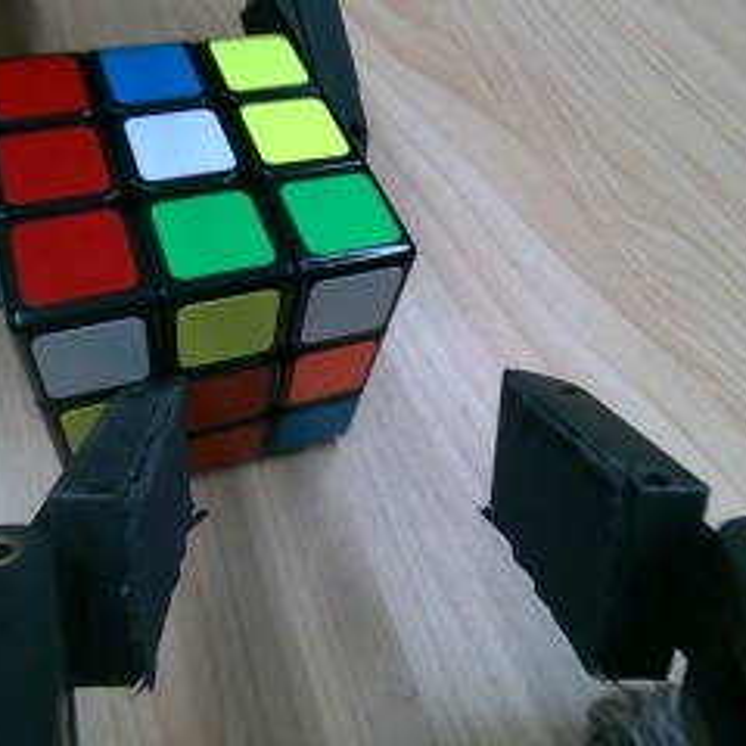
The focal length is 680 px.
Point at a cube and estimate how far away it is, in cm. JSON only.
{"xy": [206, 247], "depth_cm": 8.0}
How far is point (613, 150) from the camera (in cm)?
20.5
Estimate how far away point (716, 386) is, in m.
0.164
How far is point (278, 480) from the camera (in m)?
0.138
